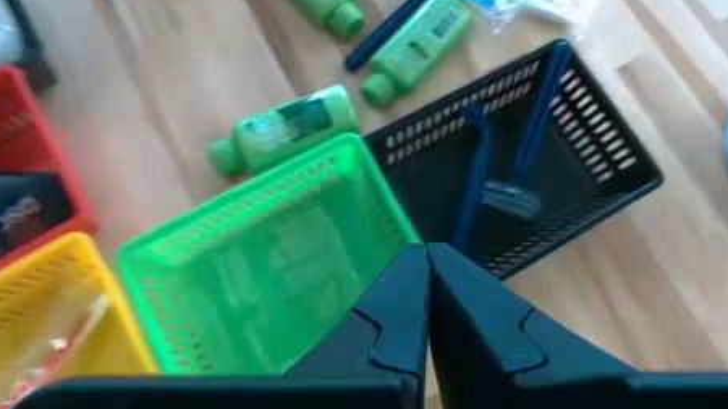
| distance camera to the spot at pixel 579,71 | 323 millimetres |
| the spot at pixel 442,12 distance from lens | 363 millimetres |
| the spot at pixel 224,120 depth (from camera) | 366 millimetres |
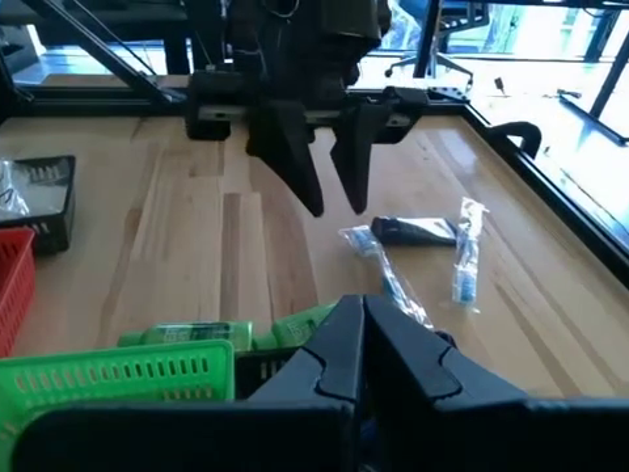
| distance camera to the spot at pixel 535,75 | 3435 millimetres |
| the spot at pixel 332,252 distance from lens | 437 millimetres |
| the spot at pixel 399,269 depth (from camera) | 423 millimetres |
